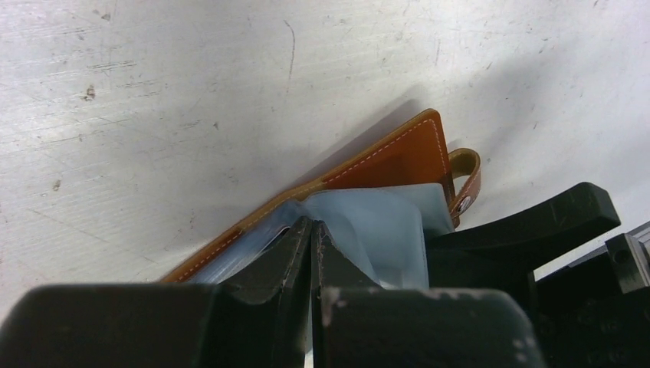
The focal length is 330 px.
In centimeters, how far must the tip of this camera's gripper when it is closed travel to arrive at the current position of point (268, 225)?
1.9

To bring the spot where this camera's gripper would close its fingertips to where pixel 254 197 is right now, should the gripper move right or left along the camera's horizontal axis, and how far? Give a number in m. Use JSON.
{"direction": "left", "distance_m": 0.025}

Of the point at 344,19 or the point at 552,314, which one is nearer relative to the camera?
the point at 344,19

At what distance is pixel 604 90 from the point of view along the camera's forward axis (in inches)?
8.71

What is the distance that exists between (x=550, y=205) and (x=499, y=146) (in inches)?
2.40

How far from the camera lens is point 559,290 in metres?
0.154

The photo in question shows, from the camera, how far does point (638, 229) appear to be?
0.446 m

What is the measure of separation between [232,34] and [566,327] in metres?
0.169

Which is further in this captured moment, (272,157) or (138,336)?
(272,157)

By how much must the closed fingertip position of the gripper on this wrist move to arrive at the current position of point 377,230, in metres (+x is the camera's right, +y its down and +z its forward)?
(0.031, 0.004, 0.011)

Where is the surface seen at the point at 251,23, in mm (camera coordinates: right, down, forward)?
(-23, -53, 107)

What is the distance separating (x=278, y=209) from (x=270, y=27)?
7.3 cm

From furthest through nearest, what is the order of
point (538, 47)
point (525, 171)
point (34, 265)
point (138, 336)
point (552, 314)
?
point (525, 171) > point (538, 47) > point (552, 314) > point (34, 265) > point (138, 336)

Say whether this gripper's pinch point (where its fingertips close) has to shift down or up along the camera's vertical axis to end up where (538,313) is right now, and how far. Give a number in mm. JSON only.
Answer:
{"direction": "down", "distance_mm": 40}

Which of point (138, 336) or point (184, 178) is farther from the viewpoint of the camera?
point (184, 178)

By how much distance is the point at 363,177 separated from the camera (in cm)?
15.9

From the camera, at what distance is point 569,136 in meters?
0.233

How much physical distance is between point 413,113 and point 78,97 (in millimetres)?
131

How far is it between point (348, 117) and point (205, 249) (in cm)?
8.6

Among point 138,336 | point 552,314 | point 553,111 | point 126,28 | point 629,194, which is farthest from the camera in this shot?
point 629,194

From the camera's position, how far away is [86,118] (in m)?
0.101

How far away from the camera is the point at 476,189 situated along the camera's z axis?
0.641ft

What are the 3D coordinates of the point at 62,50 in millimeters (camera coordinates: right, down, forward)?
(-72, -38, 90)

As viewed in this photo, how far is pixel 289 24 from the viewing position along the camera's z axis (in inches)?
4.41

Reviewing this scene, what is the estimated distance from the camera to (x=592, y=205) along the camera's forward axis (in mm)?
137

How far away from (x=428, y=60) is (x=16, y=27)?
0.139 m

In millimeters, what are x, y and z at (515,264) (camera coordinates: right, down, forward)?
(92, 37, 158)
